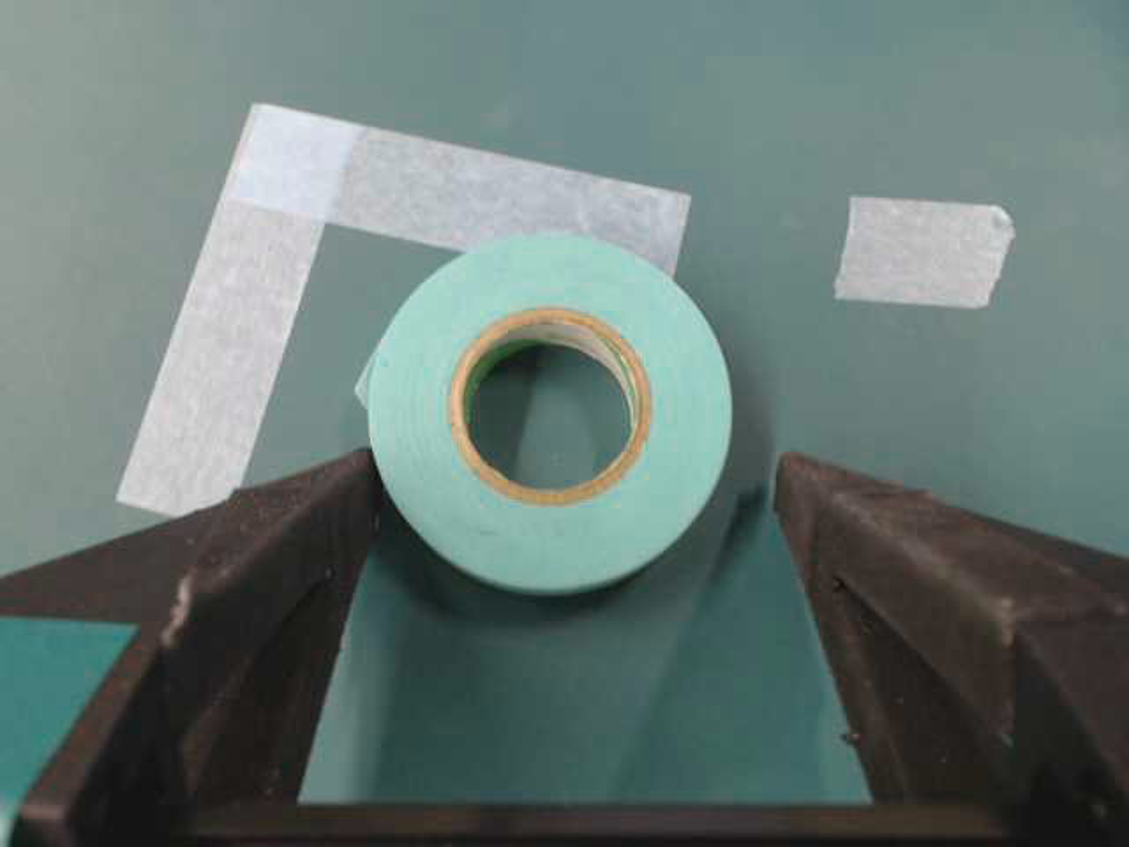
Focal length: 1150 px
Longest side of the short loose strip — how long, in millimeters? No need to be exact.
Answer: About 26 millimeters
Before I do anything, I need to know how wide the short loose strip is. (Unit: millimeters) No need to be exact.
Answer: About 18 millimeters
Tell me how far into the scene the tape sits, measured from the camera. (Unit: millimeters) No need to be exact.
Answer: About 180 millimeters
